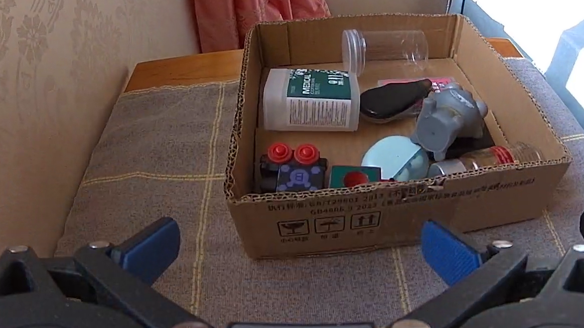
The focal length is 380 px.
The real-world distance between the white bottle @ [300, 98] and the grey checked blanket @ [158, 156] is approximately 15.5 cm.
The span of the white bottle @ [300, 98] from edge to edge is 8.1 cm.
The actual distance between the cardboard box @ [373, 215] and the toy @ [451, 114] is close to 10.6 cm.
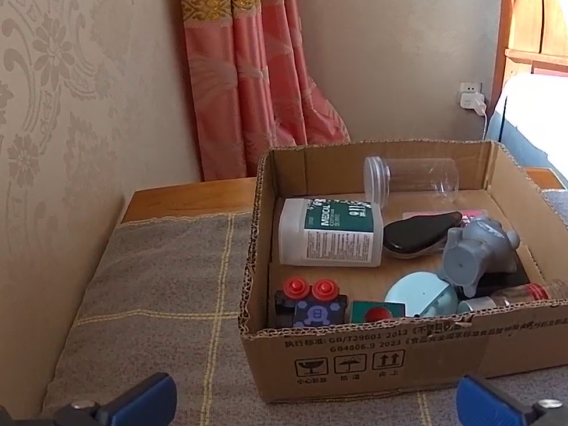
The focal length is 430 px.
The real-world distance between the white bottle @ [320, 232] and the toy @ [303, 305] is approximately 6.5 cm.
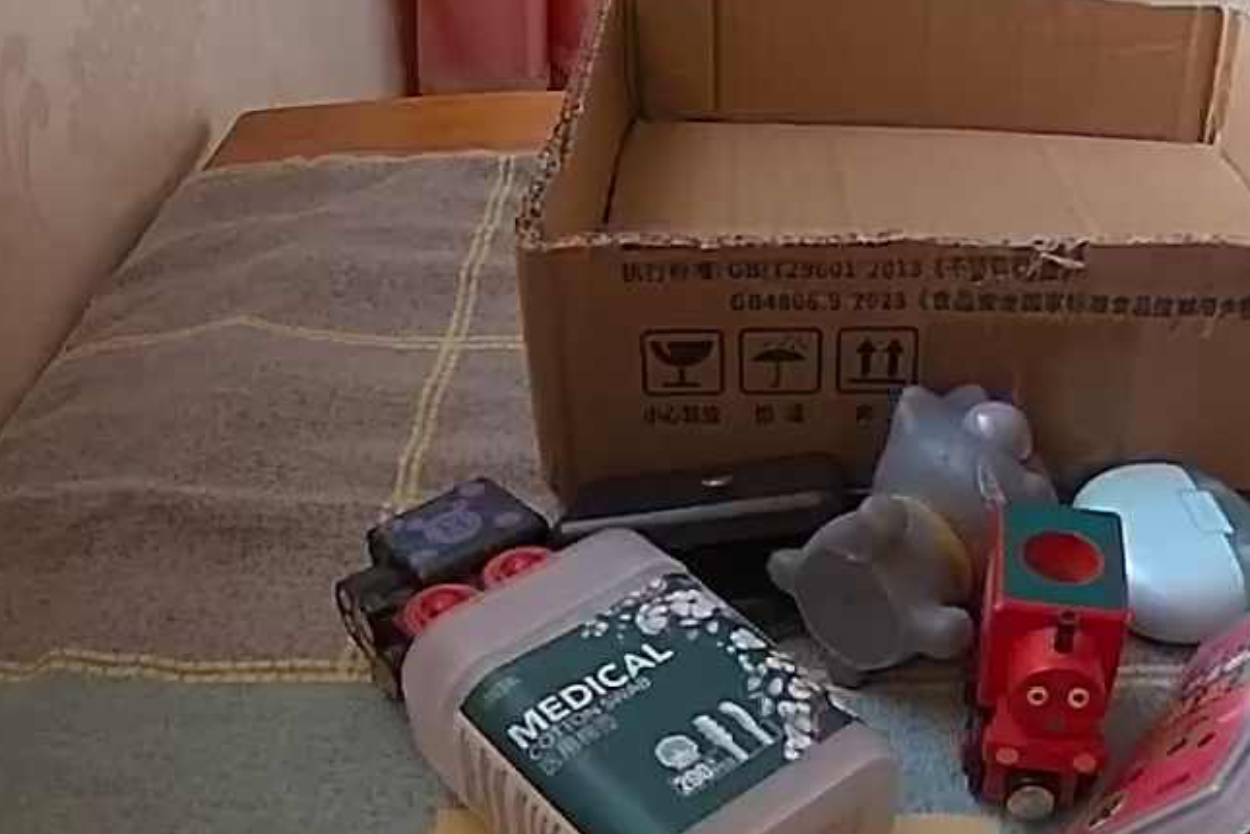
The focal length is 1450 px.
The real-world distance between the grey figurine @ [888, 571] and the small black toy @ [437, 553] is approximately 10.4 cm.
